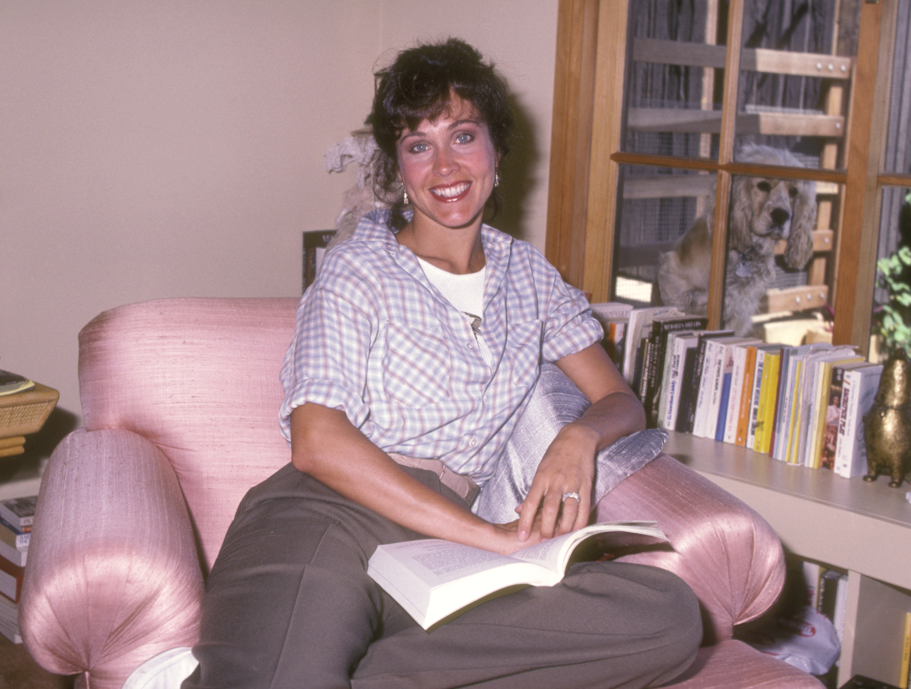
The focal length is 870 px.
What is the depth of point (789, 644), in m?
1.805
